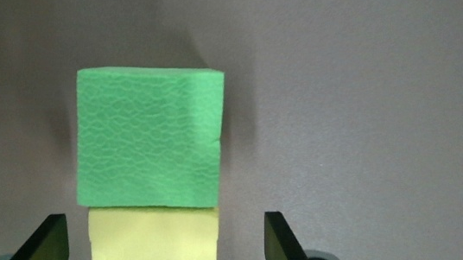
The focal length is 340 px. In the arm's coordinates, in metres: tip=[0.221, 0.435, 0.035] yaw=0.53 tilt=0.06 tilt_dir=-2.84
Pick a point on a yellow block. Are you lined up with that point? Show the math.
Yellow block: pixel (155, 254)
Where the gripper would land: (166, 217)
Error right in the image ≈ -0.003 m
Error up in the image ≈ -0.007 m
Image right, in the arm's axes = (cos(yaw), sin(yaw)) = (cos(0.53), sin(0.53)) = (0.863, 0.506)
Image up, in the arm's axes = (-sin(yaw), cos(yaw)) = (-0.506, 0.863)
Move = error right × image right + error up × image up = -0.003 × (0.863, 0.506) + (-0.007) × (-0.506, 0.863) = (0.001, -0.008) m
Target = tip + move = (0.221, 0.435) + (0.001, -0.008) = (0.222, 0.427) m
Length of the move = √(0.001² + (-0.008)²) = 0.008 m
Lined up (within 0.02 m)? 0.008 < 0.02, so yes
